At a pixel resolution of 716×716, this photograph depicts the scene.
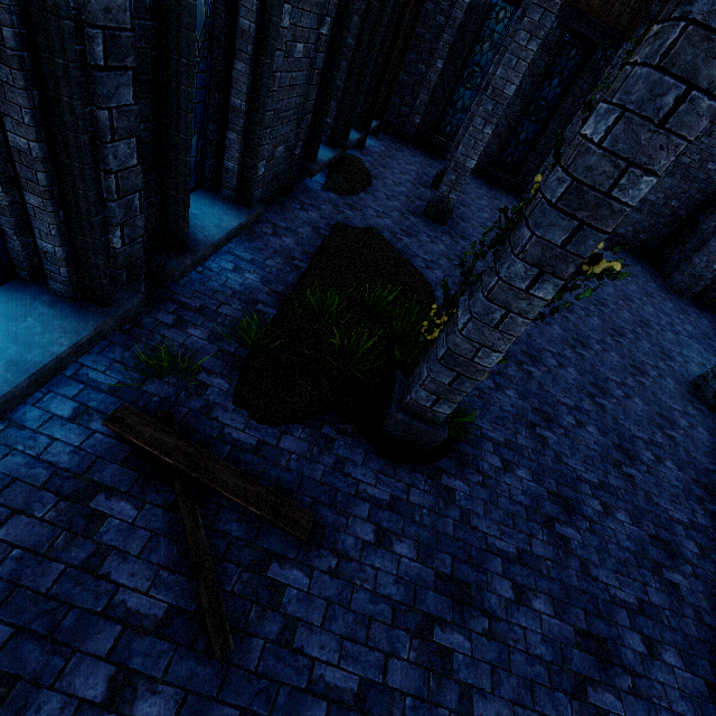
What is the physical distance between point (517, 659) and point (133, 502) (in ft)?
11.6

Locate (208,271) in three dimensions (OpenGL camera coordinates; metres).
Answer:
(-2.18, 1.27, -5.23)

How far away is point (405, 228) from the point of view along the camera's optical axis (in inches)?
355

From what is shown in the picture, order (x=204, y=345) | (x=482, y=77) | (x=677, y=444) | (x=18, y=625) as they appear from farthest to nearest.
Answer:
(x=482, y=77) → (x=677, y=444) → (x=204, y=345) → (x=18, y=625)

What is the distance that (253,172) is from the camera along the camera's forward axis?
5266 mm

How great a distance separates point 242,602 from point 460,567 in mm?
2050

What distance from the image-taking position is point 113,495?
291 cm

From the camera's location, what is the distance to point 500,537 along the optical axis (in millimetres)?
3898

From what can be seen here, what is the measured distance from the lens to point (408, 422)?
3941 mm

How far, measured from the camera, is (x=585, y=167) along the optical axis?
2258mm

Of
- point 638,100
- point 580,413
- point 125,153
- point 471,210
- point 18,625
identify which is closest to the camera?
point 638,100

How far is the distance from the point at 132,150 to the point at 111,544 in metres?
3.26

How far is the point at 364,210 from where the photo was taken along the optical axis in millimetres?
8867

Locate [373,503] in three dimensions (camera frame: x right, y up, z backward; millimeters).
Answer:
(154, -1486, -3645)

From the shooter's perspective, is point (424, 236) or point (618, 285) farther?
point (618, 285)

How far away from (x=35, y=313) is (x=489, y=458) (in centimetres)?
501

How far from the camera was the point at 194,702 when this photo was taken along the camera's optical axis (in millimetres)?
2289

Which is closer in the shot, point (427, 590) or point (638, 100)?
point (638, 100)

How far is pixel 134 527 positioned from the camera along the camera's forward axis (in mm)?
2809

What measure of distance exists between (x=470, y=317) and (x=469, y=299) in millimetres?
244

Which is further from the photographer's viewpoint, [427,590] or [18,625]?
[427,590]

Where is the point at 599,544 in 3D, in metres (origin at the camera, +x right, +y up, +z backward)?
(2.90, -2.24, -4.31)

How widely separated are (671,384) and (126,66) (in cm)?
1090
